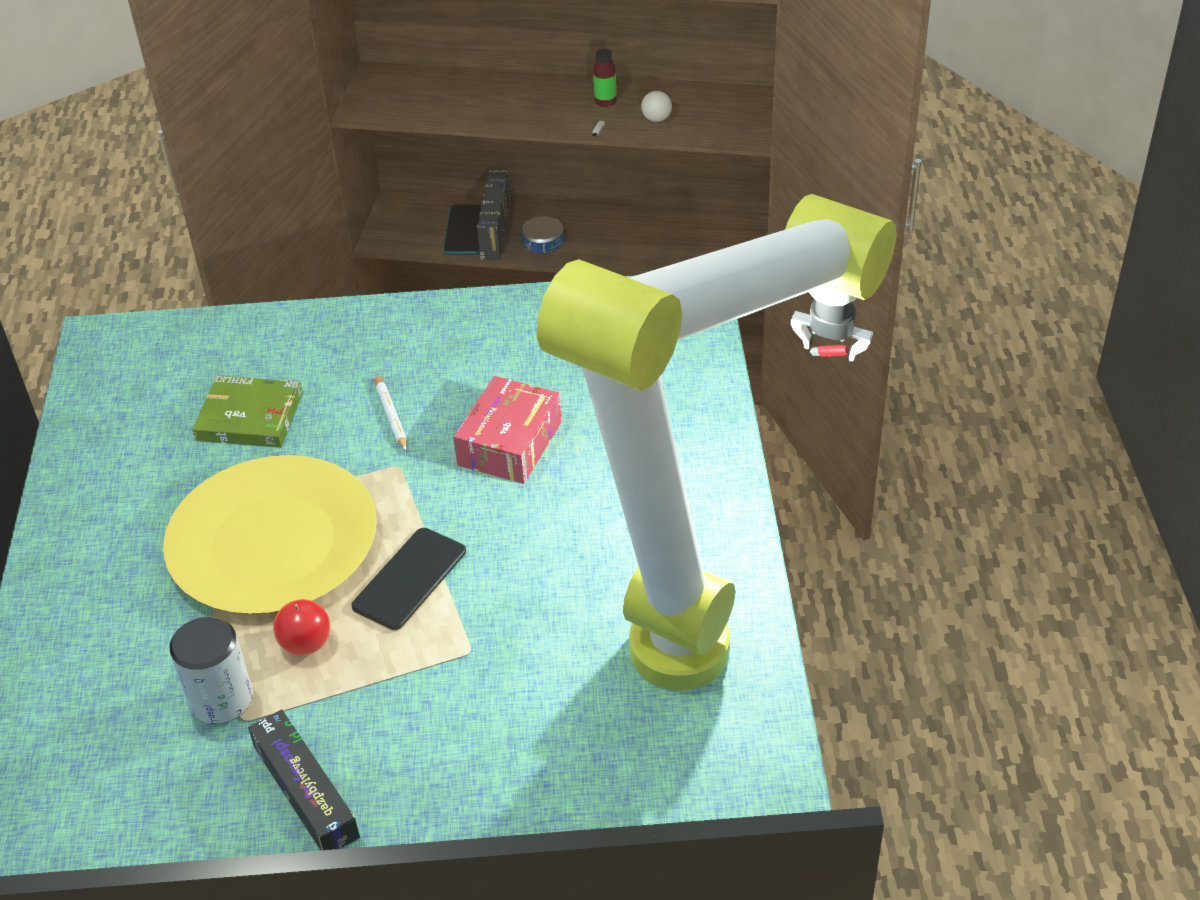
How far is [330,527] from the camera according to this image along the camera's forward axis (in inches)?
84.17

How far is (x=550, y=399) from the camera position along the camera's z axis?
7.282ft

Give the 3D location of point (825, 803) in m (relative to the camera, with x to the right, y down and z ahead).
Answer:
(0.244, 0.382, 1.833)

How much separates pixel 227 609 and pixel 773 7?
66.35 inches

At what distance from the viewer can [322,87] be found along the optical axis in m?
3.165

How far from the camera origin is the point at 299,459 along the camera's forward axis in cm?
220.1

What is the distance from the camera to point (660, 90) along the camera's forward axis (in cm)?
325.9

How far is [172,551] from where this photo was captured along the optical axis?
2098mm

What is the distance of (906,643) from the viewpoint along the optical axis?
3.095 meters

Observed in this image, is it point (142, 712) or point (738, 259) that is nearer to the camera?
point (738, 259)

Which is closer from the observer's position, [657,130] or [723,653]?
[723,653]

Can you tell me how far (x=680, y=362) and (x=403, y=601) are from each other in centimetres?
55.0

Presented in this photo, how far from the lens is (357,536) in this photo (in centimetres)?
211.1

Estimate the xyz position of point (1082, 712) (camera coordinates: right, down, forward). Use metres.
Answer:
(0.846, 0.460, 2.974)

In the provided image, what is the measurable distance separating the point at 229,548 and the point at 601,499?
47.1cm

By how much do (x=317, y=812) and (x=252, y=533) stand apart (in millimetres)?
457

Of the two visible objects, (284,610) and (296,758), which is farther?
(284,610)
